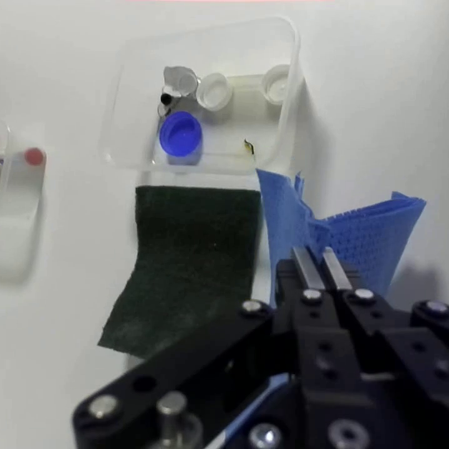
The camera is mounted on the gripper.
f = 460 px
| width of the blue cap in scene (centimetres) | 3.9 |
